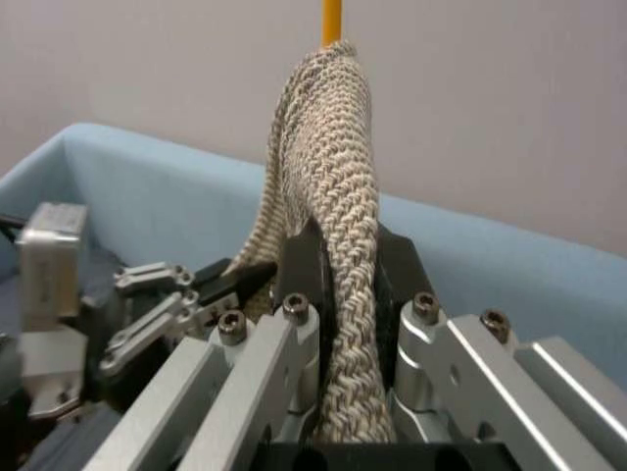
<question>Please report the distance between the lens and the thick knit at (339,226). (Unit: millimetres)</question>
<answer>~117 millimetres.</answer>
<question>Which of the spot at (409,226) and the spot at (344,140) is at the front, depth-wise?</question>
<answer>The spot at (344,140).</answer>
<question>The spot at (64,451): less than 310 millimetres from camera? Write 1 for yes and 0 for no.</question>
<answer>0</answer>
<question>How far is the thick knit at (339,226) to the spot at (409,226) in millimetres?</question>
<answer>~566 millimetres.</answer>
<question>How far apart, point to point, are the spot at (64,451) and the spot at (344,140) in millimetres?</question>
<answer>~796 millimetres.</answer>
